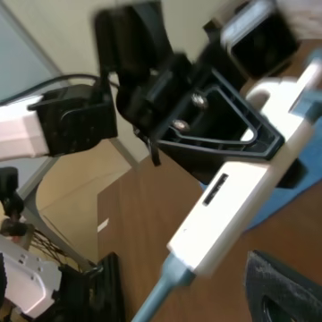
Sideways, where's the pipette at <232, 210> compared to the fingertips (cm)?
6.4 cm right
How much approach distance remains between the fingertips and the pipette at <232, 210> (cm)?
7.0 cm
